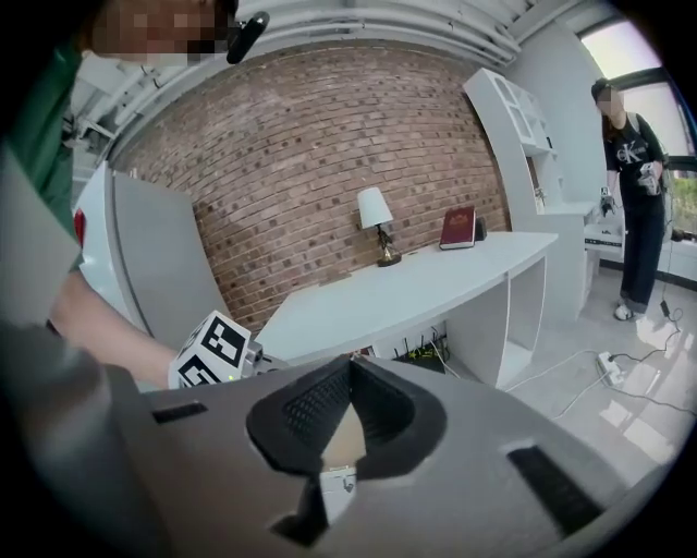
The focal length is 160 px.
Find the distance between the surface at (412,273) and the camera. Answer: around 60.7 centimetres
The surface at (476,318): less than 30 centimetres from camera? Answer yes or no. Answer: no
what depth is the surface at (296,363) at Answer: around 33.8 centimetres
